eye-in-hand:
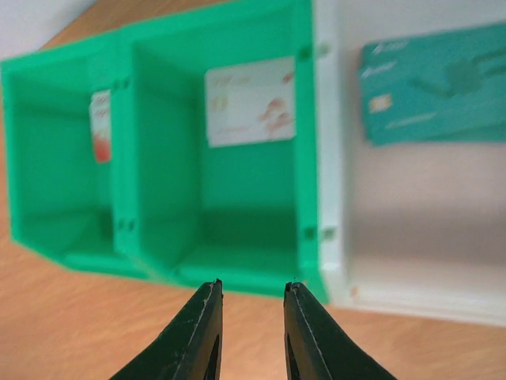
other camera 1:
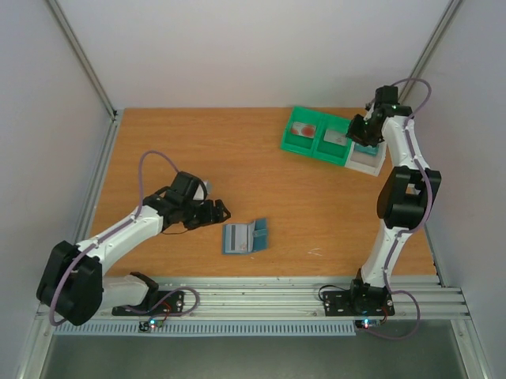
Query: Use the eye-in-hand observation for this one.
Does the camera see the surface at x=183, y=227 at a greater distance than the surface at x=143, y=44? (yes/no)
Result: yes
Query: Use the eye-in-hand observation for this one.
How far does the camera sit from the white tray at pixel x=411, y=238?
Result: 20.8cm
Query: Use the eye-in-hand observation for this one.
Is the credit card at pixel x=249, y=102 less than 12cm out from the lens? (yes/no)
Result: no
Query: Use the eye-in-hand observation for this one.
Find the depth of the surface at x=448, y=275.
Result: 19.9cm
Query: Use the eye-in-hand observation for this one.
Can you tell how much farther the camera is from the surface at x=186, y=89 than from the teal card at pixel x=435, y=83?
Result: 5.2cm
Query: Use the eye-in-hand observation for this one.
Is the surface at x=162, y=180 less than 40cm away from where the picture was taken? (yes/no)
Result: yes
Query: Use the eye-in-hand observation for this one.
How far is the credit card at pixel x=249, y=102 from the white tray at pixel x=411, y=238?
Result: 14.9cm
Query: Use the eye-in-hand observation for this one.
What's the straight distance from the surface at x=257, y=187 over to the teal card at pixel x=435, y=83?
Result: 13.7cm
